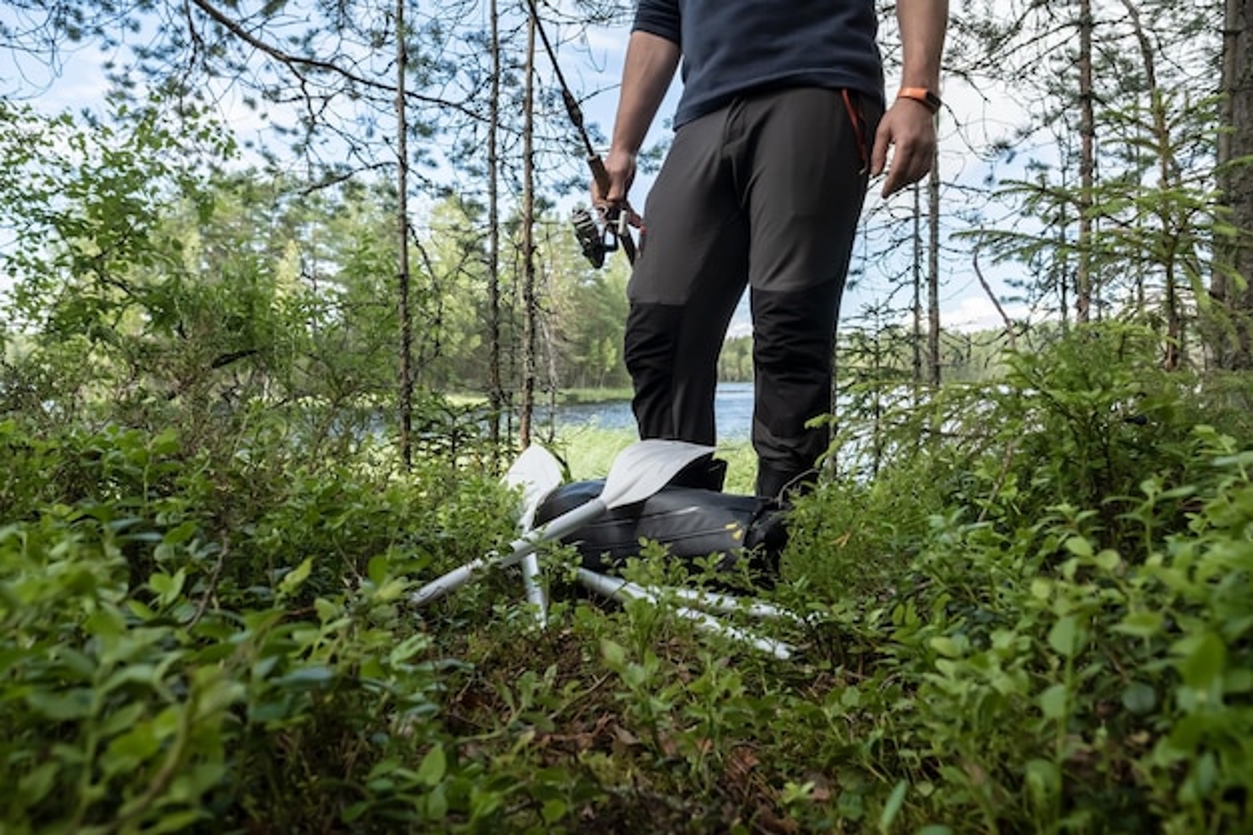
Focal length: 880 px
From the gray trousers located at column 765, row 245, how far is the paddle located at column 617, row 493? No need to be exact.
0.6 meters
Estimate the gray trousers located at column 765, row 245's real width, not how big it looks in the image. No need to be exact.
0.4 meters
Is the paddle shaft located at column 515, row 553 small enough across to fit a 0.07 meters opening? Yes or no?
Yes
